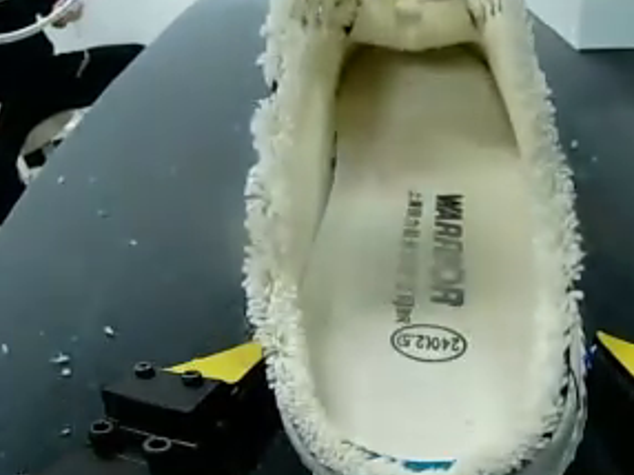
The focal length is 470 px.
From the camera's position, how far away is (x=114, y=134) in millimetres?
292

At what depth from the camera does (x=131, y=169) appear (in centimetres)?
25.2

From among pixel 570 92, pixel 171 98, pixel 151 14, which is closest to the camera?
pixel 570 92

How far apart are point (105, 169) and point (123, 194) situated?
0.037 m

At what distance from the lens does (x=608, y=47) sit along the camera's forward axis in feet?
0.896

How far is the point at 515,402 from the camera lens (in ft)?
0.280

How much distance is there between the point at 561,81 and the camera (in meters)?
0.247

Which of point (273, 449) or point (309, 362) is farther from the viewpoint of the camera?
point (273, 449)

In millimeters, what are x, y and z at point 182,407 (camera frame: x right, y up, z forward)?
(-25, -30, 79)

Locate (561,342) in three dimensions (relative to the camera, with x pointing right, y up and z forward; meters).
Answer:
(0.048, -0.023, 0.085)

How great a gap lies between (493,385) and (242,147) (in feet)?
0.624

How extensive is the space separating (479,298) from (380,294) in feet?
0.079

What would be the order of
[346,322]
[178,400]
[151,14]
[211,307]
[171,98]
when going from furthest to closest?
[151,14] → [171,98] → [211,307] → [346,322] → [178,400]

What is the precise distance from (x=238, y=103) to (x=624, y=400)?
267 mm

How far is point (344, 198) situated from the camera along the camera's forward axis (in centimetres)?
13.6

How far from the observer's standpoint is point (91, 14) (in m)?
1.354

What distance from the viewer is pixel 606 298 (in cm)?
13.6

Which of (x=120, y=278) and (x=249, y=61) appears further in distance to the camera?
(x=249, y=61)

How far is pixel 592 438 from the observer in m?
0.104

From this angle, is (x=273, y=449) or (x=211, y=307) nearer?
(x=273, y=449)

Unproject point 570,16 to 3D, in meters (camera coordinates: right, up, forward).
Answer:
(0.178, 0.160, 0.275)

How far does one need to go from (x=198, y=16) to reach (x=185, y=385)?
1.619ft

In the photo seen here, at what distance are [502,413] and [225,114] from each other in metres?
0.243
